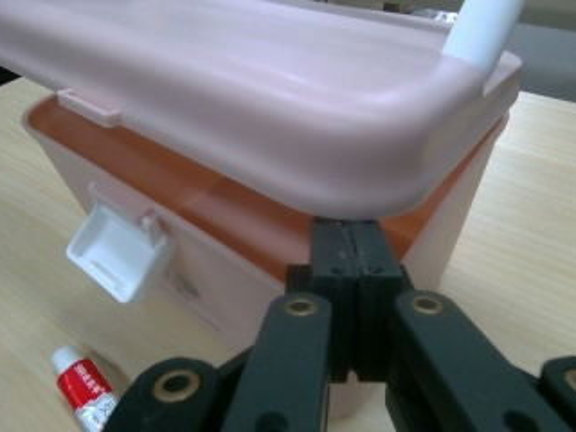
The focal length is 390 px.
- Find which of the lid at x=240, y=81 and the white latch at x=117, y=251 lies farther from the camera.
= white latch
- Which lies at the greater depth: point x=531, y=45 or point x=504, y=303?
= point x=531, y=45
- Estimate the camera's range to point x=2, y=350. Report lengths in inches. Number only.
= 10.2
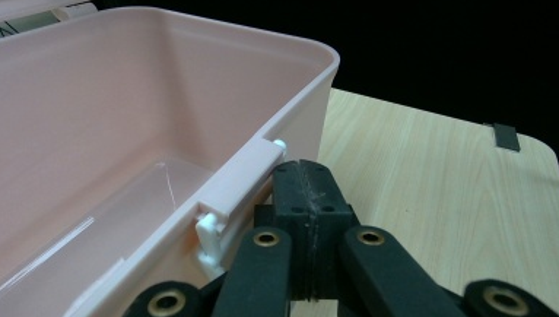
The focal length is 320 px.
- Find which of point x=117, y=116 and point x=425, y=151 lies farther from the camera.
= point x=425, y=151
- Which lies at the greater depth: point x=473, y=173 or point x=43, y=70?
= point x=473, y=173
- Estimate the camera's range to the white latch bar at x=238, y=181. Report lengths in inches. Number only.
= 3.1
